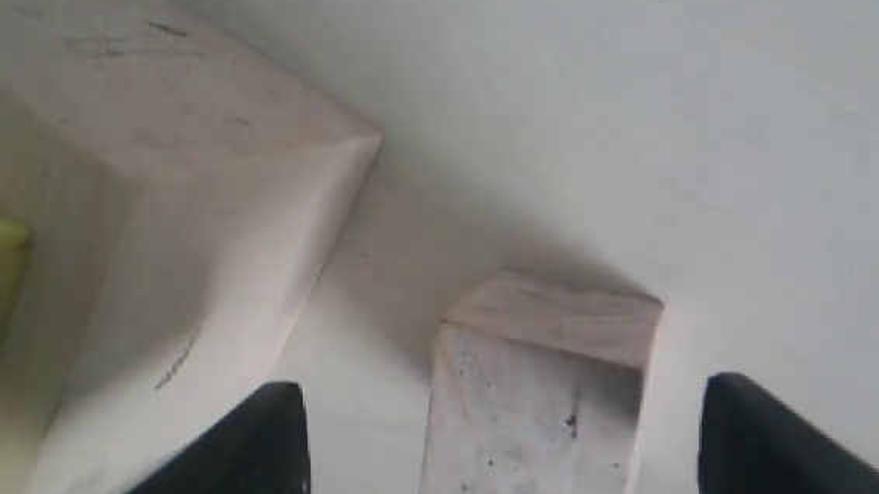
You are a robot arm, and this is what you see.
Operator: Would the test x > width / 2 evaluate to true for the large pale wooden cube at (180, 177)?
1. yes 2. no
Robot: 2. no
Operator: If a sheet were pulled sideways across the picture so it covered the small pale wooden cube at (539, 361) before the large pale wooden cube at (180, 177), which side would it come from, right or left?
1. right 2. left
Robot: 1. right
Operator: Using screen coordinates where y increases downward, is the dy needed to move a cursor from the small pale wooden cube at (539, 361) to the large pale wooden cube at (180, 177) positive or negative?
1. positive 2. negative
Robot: 2. negative
